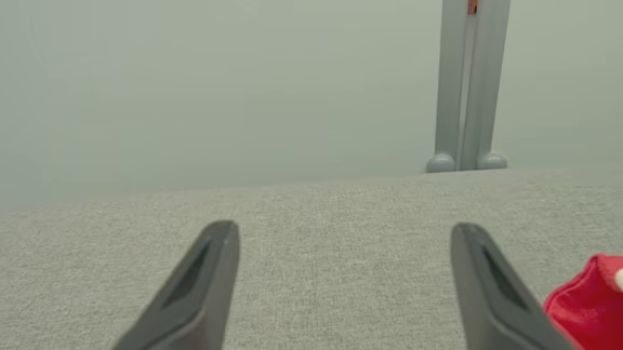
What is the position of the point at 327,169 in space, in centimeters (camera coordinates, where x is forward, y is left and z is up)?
(73.6, -2.3, 0.8)

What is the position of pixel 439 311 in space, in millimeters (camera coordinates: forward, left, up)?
(263, -66, -70)

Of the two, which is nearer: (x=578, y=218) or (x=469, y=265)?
(x=469, y=265)

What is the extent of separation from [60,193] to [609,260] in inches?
28.60

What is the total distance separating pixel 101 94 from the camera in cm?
68.2

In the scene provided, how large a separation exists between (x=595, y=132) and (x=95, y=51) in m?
0.65

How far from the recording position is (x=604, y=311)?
17.7 centimetres

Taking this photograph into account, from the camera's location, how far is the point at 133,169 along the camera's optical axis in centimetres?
73.1

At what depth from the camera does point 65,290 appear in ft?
1.01

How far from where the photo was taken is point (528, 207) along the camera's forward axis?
1.154 ft

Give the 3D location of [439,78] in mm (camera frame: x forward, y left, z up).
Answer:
(680, -165, 123)

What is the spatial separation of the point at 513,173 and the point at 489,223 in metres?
0.09

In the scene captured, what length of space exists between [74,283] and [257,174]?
1.422 feet

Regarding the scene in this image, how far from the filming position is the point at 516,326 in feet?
0.26

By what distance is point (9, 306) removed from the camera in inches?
11.87

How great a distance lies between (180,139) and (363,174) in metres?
0.25

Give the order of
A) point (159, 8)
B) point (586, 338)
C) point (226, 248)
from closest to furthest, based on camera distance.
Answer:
point (226, 248)
point (586, 338)
point (159, 8)

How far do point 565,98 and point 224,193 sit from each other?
49.9 cm

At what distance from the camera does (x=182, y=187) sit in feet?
2.44

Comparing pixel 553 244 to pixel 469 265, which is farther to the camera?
pixel 553 244

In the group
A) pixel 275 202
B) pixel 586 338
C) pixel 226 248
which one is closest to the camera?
pixel 226 248

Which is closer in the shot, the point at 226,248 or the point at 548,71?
the point at 226,248

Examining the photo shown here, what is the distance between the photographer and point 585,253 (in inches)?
11.72
